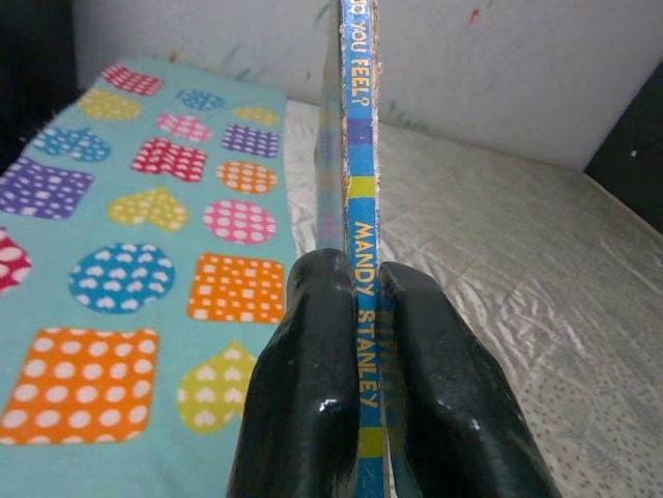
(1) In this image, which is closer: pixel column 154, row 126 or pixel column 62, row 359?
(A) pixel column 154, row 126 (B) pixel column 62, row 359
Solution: (B) pixel column 62, row 359
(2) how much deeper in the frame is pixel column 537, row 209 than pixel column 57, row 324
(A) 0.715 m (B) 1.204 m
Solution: (A) 0.715 m
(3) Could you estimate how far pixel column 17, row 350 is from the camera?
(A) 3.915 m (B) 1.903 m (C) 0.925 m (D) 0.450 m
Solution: (D) 0.450 m
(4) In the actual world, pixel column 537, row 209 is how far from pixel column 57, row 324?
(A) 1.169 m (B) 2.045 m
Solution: (A) 1.169 m
